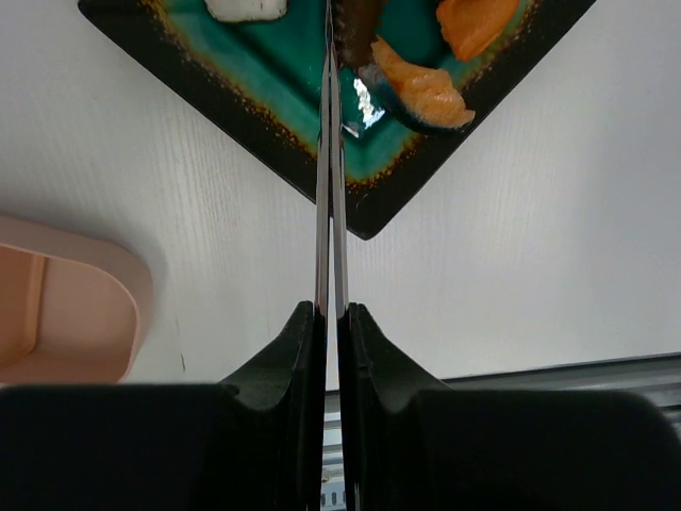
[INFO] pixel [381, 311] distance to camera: 12.9 inches.
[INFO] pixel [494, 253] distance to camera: 12.6 inches.
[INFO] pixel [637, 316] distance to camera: 14.4 inches.
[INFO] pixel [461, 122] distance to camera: 9.7 inches.
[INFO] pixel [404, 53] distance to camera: 9.6 inches.
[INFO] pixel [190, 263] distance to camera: 11.5 inches.
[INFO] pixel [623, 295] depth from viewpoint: 13.9 inches.
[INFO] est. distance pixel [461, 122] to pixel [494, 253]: 4.6 inches.
